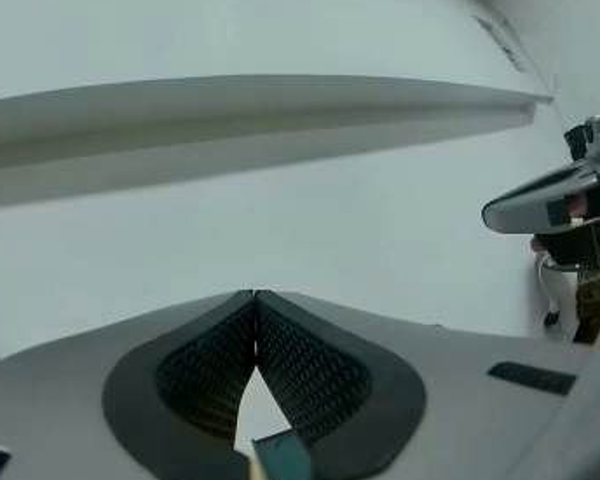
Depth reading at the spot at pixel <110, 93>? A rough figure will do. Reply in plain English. 363 mm or so.
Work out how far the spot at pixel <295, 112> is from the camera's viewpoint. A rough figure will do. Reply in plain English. 692 mm, roughly.
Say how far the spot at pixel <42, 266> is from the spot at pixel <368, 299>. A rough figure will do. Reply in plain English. roughly 724 mm
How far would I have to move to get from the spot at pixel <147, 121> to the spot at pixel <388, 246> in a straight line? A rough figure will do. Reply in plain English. Close to 695 mm.
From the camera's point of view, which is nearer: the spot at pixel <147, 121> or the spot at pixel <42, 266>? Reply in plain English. The spot at pixel <42, 266> is the nearer one.
